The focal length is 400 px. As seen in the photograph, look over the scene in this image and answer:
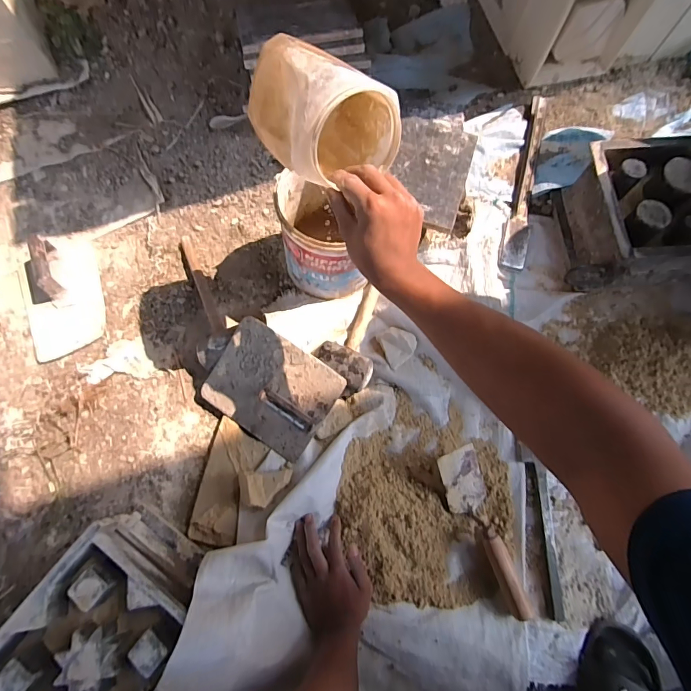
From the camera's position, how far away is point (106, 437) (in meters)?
0.69

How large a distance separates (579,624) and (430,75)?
110.9cm

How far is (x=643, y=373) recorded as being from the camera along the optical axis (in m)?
0.72

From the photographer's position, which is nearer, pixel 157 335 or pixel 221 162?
pixel 157 335

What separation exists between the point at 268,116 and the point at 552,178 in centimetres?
68.1

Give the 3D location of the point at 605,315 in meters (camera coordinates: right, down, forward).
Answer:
(0.505, -0.059, 0.775)

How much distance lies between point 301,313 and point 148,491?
0.40m

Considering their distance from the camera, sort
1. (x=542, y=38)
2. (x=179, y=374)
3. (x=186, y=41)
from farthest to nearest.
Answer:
(x=186, y=41) > (x=542, y=38) > (x=179, y=374)

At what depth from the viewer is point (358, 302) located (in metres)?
0.77

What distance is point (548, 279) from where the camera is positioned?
2.594 ft

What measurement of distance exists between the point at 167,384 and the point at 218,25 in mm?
902

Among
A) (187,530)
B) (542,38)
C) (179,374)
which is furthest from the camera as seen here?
(542,38)

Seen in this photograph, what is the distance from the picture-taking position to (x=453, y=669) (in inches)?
23.09

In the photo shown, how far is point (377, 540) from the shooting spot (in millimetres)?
641

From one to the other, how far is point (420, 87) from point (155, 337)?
0.79 m

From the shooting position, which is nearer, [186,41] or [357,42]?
[357,42]

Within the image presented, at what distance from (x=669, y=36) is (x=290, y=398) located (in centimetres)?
111.3

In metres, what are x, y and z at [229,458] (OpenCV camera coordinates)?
(-0.193, 0.189, 0.665)

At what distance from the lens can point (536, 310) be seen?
0.75 meters

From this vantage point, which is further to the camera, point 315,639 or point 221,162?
point 221,162

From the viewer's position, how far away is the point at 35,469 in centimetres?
67.7

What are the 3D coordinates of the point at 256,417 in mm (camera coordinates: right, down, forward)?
(-152, 123, 679)

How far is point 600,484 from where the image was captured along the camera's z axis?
0.27m
